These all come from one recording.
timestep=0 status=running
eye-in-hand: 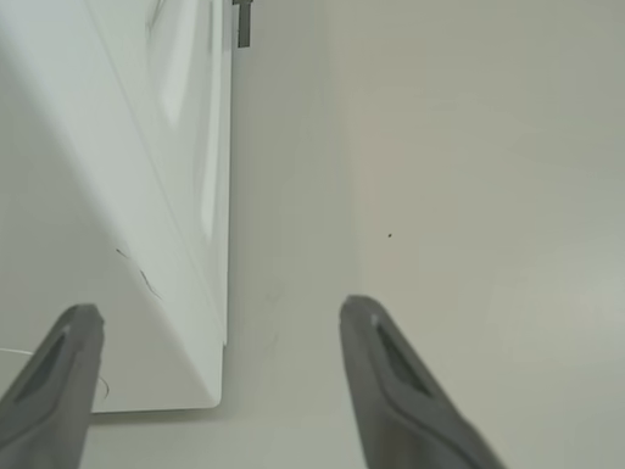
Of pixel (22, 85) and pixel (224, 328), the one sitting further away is pixel (224, 328).
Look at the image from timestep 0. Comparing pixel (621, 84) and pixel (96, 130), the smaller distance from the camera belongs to pixel (96, 130).
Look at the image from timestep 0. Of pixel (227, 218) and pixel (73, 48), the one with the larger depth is pixel (227, 218).
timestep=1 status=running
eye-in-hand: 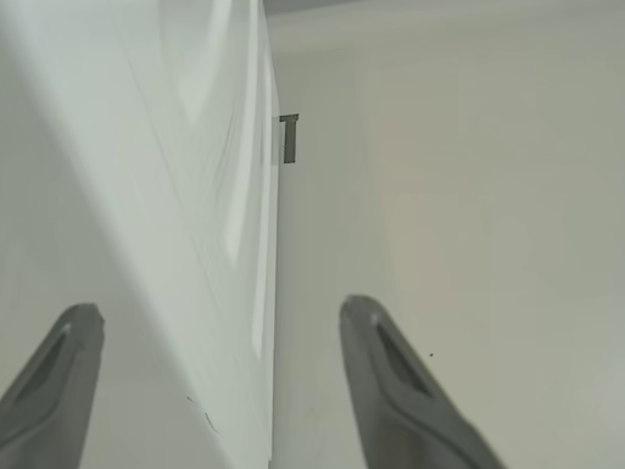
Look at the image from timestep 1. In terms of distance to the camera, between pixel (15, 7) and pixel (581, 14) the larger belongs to pixel (581, 14).
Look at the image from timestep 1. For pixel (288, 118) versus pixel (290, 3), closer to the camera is pixel (288, 118).
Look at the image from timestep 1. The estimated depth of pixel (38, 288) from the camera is 17.5cm.
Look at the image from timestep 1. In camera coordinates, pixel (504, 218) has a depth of 53.2cm.
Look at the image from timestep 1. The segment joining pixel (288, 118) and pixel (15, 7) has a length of 53.7cm.
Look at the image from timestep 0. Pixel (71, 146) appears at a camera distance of 16.3cm.
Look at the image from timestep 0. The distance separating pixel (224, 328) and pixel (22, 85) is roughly 24.8cm.
